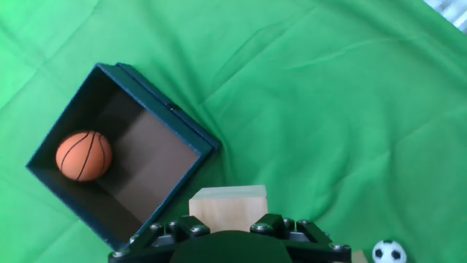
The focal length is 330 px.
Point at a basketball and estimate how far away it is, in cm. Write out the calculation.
Location: (83, 157)
Opposite edges: (76, 133), (91, 180)
Size in pixels = sqrt((91 - 76)^2 + (180 - 133)^2) = 49 px
True size ≈ 5.6 cm
Depth = focal length * true size / size in pixels = 330 * 5.6 / 49 = 37.7 cm
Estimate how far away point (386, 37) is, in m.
0.366
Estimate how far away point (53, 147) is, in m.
0.388
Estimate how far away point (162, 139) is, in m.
0.414
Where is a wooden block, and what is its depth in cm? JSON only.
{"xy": [229, 207], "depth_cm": 16.9}
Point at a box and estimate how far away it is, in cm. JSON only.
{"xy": [119, 107], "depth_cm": 41.9}
